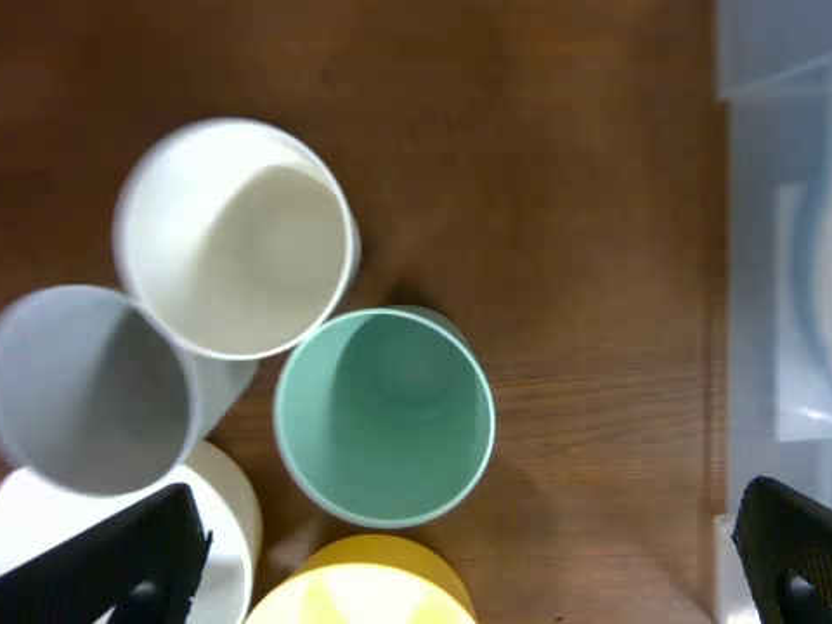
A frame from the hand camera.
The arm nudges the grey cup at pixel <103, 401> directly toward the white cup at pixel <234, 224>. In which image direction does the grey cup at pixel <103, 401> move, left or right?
Right
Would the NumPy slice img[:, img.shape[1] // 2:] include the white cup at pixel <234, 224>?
No
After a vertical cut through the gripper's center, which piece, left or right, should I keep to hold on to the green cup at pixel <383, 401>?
Left
